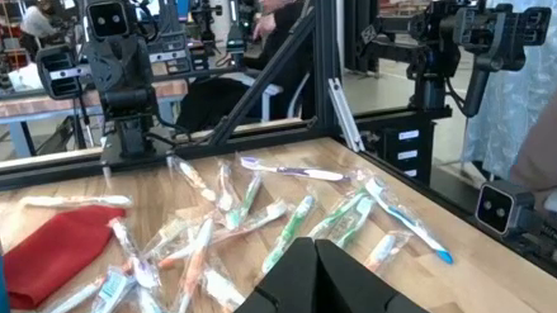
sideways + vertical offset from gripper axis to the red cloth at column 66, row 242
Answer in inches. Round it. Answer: Left 10 in, down 6 in
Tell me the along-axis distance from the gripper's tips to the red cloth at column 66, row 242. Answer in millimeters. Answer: 328 mm
